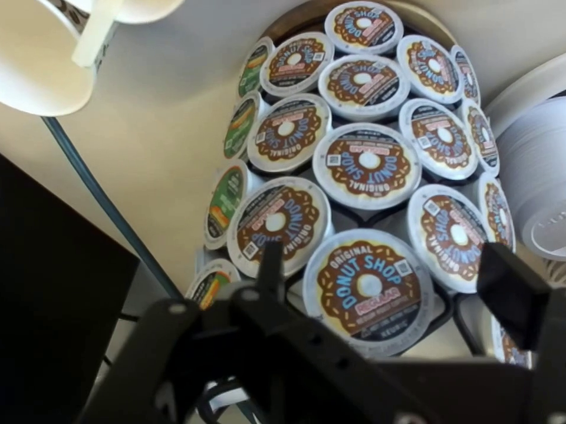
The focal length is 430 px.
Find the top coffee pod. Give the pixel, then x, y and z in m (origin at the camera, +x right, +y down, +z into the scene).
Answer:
(369, 285), at (0.033, 0.028, 0.166)

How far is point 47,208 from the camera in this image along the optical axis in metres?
0.524

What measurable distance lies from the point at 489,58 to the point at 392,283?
0.256 metres

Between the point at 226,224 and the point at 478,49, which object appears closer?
the point at 226,224

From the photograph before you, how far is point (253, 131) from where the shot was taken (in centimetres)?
24.7

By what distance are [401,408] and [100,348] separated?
552 mm

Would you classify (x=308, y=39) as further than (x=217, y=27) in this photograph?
No

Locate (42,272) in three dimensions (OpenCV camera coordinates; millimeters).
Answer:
(-271, 68, 499)

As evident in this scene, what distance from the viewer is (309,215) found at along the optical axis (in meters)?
0.187

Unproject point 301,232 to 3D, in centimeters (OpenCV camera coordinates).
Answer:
(0.8, 0.9, 18.5)

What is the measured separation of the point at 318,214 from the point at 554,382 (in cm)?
11.8

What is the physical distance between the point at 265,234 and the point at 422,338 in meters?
0.078

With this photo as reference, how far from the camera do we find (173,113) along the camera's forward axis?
0.417m

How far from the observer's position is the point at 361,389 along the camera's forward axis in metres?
0.076

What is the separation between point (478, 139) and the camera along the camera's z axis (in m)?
0.248

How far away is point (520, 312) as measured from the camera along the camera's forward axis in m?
0.129

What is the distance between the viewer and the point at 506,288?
13.8 centimetres

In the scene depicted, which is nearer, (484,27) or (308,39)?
(308,39)
